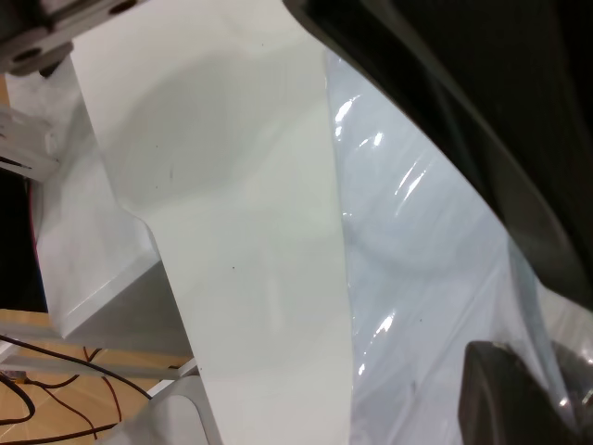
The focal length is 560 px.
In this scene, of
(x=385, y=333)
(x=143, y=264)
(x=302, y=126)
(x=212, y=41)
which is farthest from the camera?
(x=143, y=264)

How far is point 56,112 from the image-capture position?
1.200 meters

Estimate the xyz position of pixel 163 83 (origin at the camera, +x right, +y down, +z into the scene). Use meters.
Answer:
(-0.110, -0.124, 0.488)

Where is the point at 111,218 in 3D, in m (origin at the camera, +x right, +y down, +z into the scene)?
(-0.318, -0.016, 1.003)

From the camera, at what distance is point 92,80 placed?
55.3 centimetres

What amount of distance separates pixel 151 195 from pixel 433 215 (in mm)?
240

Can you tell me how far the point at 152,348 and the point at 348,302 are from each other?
2.996 ft

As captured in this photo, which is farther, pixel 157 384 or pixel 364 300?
pixel 157 384

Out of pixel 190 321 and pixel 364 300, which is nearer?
pixel 364 300

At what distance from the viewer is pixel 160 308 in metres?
1.047

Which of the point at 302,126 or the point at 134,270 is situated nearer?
the point at 302,126

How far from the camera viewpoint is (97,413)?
4.799 feet

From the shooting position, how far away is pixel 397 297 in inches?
12.62

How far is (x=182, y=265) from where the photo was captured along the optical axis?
418mm

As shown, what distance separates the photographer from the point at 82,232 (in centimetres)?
104.4

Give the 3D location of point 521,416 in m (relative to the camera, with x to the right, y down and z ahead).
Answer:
(0.036, 0.030, 0.090)

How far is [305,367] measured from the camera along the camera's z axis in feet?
1.115

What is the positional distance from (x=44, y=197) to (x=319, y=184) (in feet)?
3.079

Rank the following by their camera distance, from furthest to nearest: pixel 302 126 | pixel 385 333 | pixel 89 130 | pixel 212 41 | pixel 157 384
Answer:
pixel 157 384 > pixel 89 130 > pixel 212 41 > pixel 302 126 > pixel 385 333

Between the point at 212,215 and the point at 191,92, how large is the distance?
0.116 metres

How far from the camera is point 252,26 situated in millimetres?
443

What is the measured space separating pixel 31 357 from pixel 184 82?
0.776 metres

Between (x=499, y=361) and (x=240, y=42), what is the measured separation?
385 mm
